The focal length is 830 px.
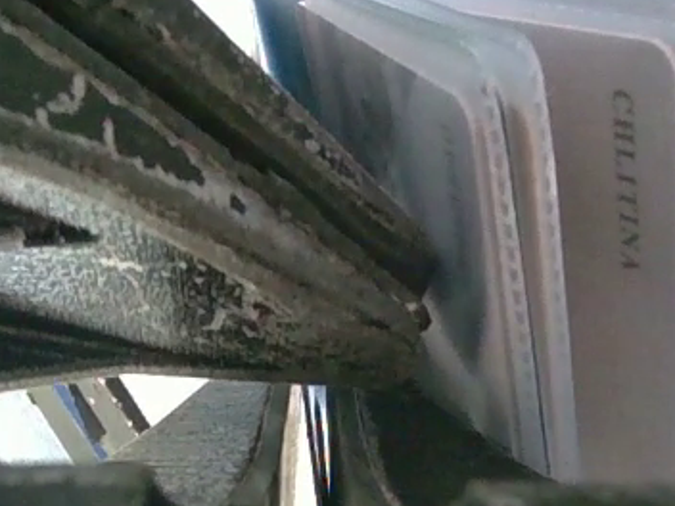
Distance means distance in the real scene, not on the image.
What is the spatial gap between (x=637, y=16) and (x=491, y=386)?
0.117 ft

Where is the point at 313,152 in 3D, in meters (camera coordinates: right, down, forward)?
(-0.002, -0.009, 0.071)

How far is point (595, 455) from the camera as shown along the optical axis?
0.08m

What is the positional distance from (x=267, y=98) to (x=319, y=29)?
3.4 centimetres

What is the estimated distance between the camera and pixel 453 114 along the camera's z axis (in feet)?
0.23

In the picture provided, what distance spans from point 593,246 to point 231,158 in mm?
32

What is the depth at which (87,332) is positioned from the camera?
3.10 inches

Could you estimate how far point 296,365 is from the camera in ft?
0.26

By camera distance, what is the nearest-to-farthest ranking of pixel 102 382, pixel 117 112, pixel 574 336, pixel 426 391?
pixel 117 112, pixel 574 336, pixel 426 391, pixel 102 382

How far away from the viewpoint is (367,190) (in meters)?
0.07

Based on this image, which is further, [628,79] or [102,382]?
[102,382]

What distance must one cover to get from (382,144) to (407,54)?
0.01 meters

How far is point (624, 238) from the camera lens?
0.231ft

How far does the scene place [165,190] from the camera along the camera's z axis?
0.06 metres

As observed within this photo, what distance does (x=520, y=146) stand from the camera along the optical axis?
0.219ft

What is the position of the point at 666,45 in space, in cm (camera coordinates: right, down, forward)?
(2.5, -1.6, 6.2)

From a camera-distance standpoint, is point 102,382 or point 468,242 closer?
point 468,242

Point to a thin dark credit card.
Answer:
(321, 482)

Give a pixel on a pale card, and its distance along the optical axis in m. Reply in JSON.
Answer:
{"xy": [624, 236], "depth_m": 0.070}
